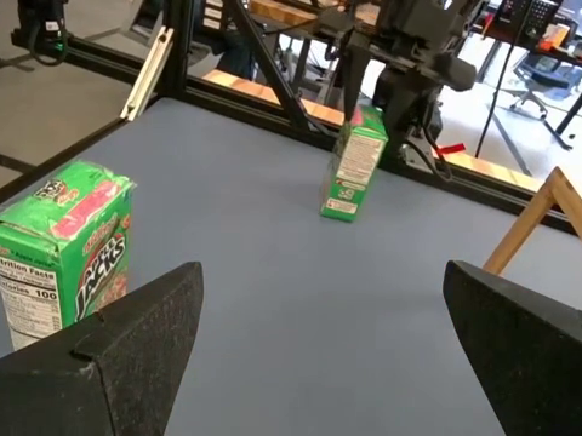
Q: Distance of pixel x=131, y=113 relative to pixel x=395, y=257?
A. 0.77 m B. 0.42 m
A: B
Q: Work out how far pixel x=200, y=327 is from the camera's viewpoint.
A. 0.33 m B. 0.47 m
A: A
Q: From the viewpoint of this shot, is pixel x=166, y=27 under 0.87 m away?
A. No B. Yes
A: B
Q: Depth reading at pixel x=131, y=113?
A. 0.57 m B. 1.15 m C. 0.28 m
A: A
